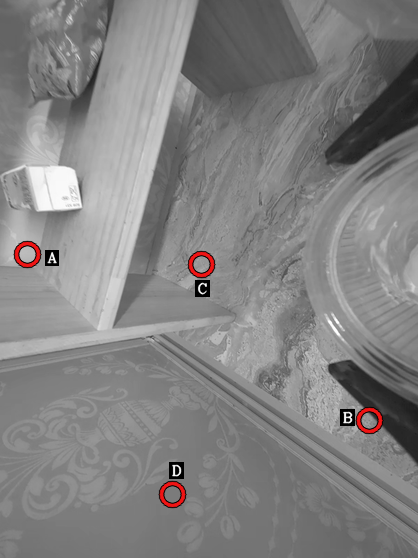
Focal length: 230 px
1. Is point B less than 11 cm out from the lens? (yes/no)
No
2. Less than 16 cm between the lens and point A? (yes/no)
No
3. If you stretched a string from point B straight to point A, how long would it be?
Around 50.5 cm
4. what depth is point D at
Around 27.4 cm
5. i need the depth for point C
Around 43.5 cm
